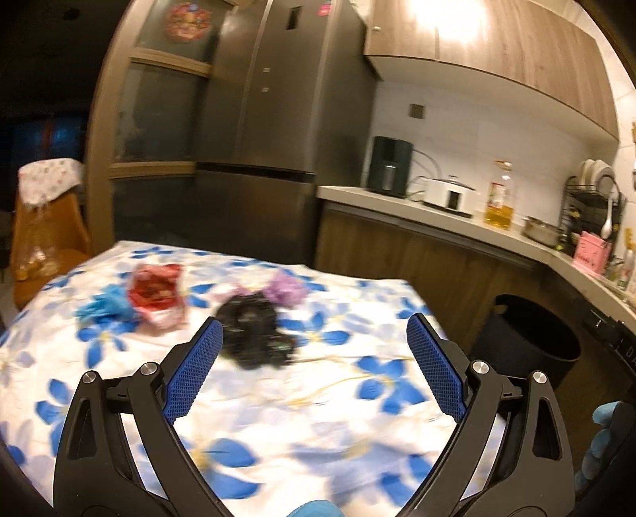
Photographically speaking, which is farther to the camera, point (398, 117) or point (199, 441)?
point (398, 117)

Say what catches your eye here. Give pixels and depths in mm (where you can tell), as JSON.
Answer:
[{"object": "purple scrap", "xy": [286, 290], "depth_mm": 368}, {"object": "crumpled black bag", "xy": [254, 332], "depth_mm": 248}, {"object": "grey fridge", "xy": [274, 131], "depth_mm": 857}, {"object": "orange chair", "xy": [44, 235]}, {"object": "flowered tablecloth", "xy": [278, 414], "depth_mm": 192}, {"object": "red wrapper", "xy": [157, 296], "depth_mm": 245}]

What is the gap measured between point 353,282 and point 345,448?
1.320ft

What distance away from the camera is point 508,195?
87.8cm

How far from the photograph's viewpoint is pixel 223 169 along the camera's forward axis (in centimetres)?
103.6

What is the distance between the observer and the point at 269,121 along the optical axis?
2.810ft

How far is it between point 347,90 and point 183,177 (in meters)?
0.959

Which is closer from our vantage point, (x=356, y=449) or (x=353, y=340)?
(x=356, y=449)

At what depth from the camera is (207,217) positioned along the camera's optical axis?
115.2 cm

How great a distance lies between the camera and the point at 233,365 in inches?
9.38

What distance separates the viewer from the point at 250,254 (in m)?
1.060

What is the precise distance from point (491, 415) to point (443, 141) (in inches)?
57.48

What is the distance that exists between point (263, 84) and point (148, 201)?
2.636 ft

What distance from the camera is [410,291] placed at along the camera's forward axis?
1.718 ft

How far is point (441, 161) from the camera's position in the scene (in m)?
1.170

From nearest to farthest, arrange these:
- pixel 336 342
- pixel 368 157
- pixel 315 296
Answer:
pixel 336 342 < pixel 315 296 < pixel 368 157

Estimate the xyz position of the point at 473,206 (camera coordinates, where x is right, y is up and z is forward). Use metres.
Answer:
(0.747, 0.222, 0.955)

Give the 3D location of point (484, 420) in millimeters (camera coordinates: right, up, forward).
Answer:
(46, -46, 42)
